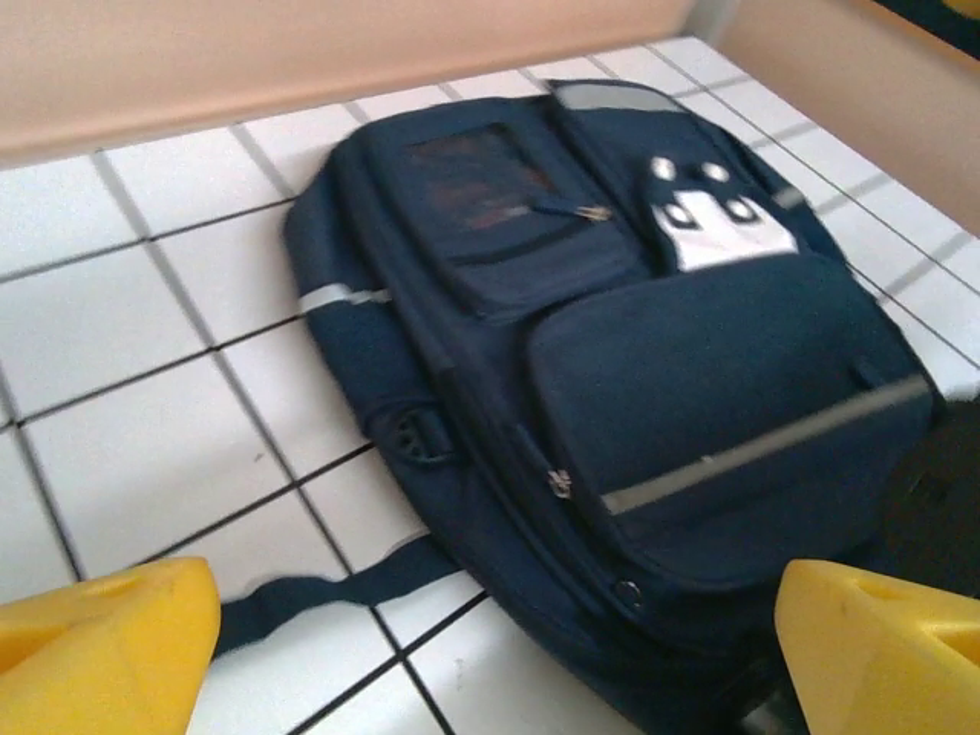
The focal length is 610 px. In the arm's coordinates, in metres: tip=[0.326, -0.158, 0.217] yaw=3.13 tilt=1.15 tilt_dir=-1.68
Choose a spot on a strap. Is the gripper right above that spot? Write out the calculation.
Strap: pixel (420, 562)
Going straight down, the gripper lands: below the image
Offset right in the image ~ 0.008 m
Offset up in the image ~ 0.081 m
Image right, in the arm's axes = (cos(yaw), sin(yaw)) = (cos(3.13), sin(3.13)) = (-1.000, 0.012)
Image up, in the arm's axes = (-sin(yaw), cos(yaw)) = (-0.012, -1.000)
Move = offset right * image right + offset up * image up = 0.008 * (-1.000, 0.012) + 0.081 * (-0.012, -1.000) = (-0.009, -0.081) m
Target = tip + move = (0.326, -0.158) + (-0.009, -0.081) = (0.317, -0.239) m
Length of the move = sqrt((-0.009)**2 + (-0.081)**2) = 0.081 m
Lined up (within 0.02 m)? 0.081 >= 0.02, so no
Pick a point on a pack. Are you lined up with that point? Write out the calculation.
Pack: pixel (601, 340)
Going straight down, the gripper lands: below the image
Offset right in the image ~ 0.085 m
Offset up in the image ~ 0.177 m
Image right, in the arm's axes = (cos(yaw), sin(yaw)) = (cos(3.13), sin(3.13)) = (-1.000, 0.012)
Image up, in the arm's axes = (-sin(yaw), cos(yaw)) = (-0.012, -1.000)
Move = offset right * image right + offset up * image up = 0.085 * (-1.000, 0.012) + 0.177 * (-0.012, -1.000) = (-0.087, -0.176) m
Target = tip + move = (0.326, -0.158) + (-0.087, -0.176) = (0.239, -0.334) m
Length of the move = sqrt((-0.087)**2 + (-0.176)**2) = 0.196 m
Lined up (within 0.02 m)? 0.196 >= 0.02, so no
